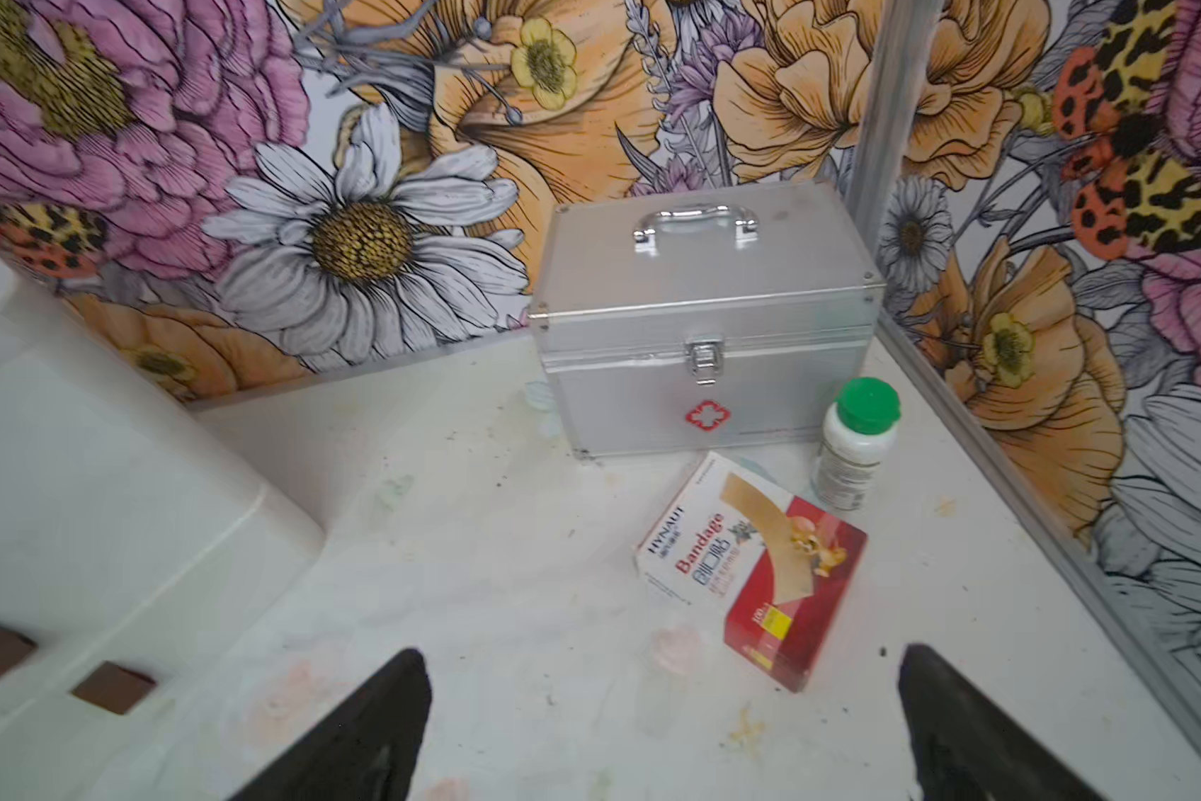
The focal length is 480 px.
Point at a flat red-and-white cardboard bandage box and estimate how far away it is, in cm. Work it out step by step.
Position in the image: (756, 569)
Endpoints: (658, 519), (835, 615)
Apparent size = sqrt((835 - 658)**2 + (615 - 519)**2) = 201 px
Real size ~ 13.2 cm
Distance = focal length * real size / apparent size = 480 * 13.2 / 201 = 31.5 cm
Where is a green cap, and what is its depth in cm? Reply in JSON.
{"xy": [869, 404], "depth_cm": 33.1}
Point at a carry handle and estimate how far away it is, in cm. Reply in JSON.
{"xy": [698, 215], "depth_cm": 39.2}
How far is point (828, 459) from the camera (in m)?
0.367
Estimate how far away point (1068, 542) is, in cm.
42.0
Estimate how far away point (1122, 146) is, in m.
0.321
